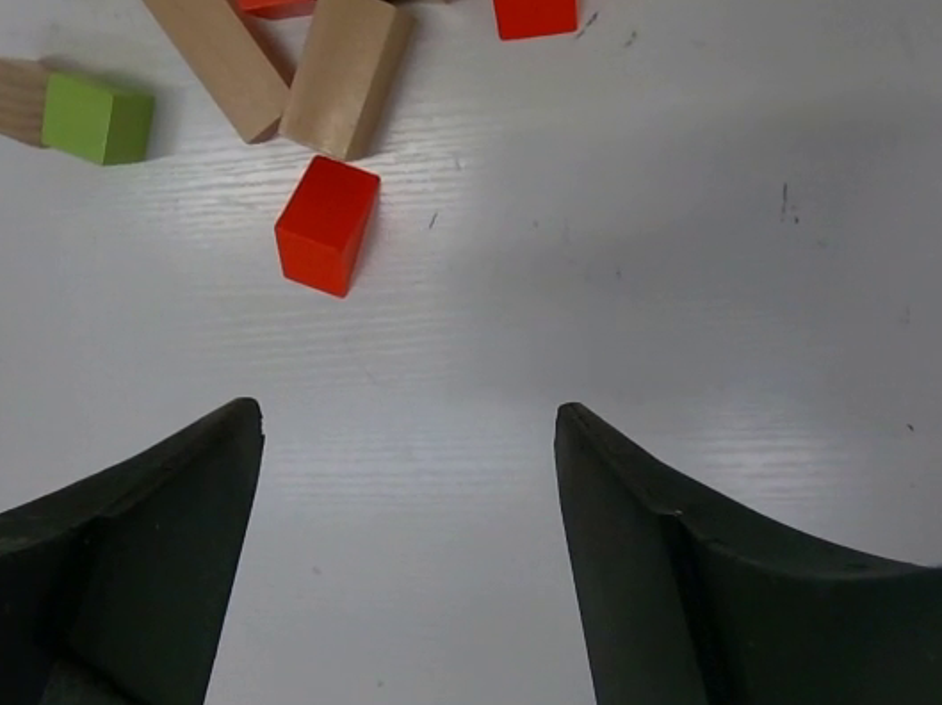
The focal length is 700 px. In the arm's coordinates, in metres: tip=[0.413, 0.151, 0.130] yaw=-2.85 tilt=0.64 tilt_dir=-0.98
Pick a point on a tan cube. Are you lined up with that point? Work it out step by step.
Tan cube: at (15, 86)
Spot straight below the gripper: (483, 302)
Gap right in the picture ~ -0.159 m
Gap up in the picture ~ 0.075 m
Picture right, in the arm's axes = (cos(yaw), sin(yaw)) = (cos(-2.85), sin(-2.85)) = (-0.958, -0.287)
Picture up, in the arm's axes = (-sin(yaw), cos(yaw)) = (0.287, -0.958)
Move = gap right * picture right + gap up * picture up = -0.159 * (-0.958, -0.287) + 0.075 * (0.287, -0.958) = (0.174, -0.026) m
Goal = tip + move = (0.413, 0.151) + (0.174, -0.026) = (0.587, 0.125) m
Distance to move = sqrt(0.174**2 + (-0.026)**2) = 0.176 m
Lined up (within 0.02 m)? 0.176 >= 0.02, so no
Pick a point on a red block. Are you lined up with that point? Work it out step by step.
Red block: at (319, 232)
Spot straight below the gripper: (483, 302)
Gap right in the picture ~ -0.053 m
Gap up in the picture ~ 0.026 m
Picture right, in the arm's axes = (cos(yaw), sin(yaw)) = (cos(-2.85), sin(-2.85)) = (-0.958, -0.287)
Picture up, in the arm's axes = (-sin(yaw), cos(yaw)) = (0.287, -0.958)
Move = gap right * picture right + gap up * picture up = -0.053 * (-0.958, -0.287) + 0.026 * (0.287, -0.958) = (0.058, -0.010) m
Goal = tip + move = (0.413, 0.151) + (0.058, -0.010) = (0.471, 0.141) m
Distance to move = sqrt(0.058**2 + (-0.010)**2) = 0.059 m
Lined up (within 0.02 m)? 0.059 >= 0.02, so no
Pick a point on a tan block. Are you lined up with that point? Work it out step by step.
Tan block: at (358, 36)
Spot straight below the gripper: (483, 302)
Gap right in the picture ~ -0.036 m
Gap up in the picture ~ 0.088 m
Picture right, in the arm's axes = (cos(yaw), sin(yaw)) = (cos(-2.85), sin(-2.85)) = (-0.958, -0.287)
Picture up, in the arm's axes = (-sin(yaw), cos(yaw)) = (0.287, -0.958)
Move = gap right * picture right + gap up * picture up = -0.036 * (-0.958, -0.287) + 0.088 * (0.287, -0.958) = (0.060, -0.074) m
Goal = tip + move = (0.413, 0.151) + (0.060, -0.074) = (0.473, 0.077) m
Distance to move = sqrt(0.060**2 + (-0.074)**2) = 0.095 m
Lined up (within 0.02 m)? 0.095 >= 0.02, so no
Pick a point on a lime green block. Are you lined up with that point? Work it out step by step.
Lime green block: at (98, 121)
Spot straight below the gripper: (483, 302)
Gap right in the picture ~ -0.128 m
Gap up in the picture ~ 0.063 m
Picture right, in the arm's axes = (cos(yaw), sin(yaw)) = (cos(-2.85), sin(-2.85)) = (-0.958, -0.287)
Picture up, in the arm's axes = (-sin(yaw), cos(yaw)) = (0.287, -0.958)
Move = gap right * picture right + gap up * picture up = -0.128 * (-0.958, -0.287) + 0.063 * (0.287, -0.958) = (0.141, -0.024) m
Goal = tip + move = (0.413, 0.151) + (0.141, -0.024) = (0.554, 0.127) m
Distance to move = sqrt(0.141**2 + (-0.024)**2) = 0.143 m
Lined up (within 0.02 m)? 0.143 >= 0.02, so no
